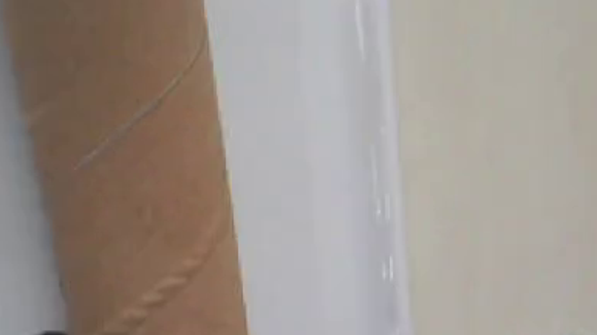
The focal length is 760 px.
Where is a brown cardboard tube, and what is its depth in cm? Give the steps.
Position in the image: (132, 190)
Edge pixels: (56, 250), (232, 217)
Apparent size = sqrt((232 - 56)^2 + (250 - 217)^2) = 179 px
Physical size: about 4.4 cm
Depth = focal length * physical size / apparent size = 760 * 4.4 / 179 = 18.7 cm
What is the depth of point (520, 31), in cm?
34.8
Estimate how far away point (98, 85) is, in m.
0.180
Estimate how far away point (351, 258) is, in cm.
29.8
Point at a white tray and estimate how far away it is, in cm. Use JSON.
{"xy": [317, 158], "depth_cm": 28.1}
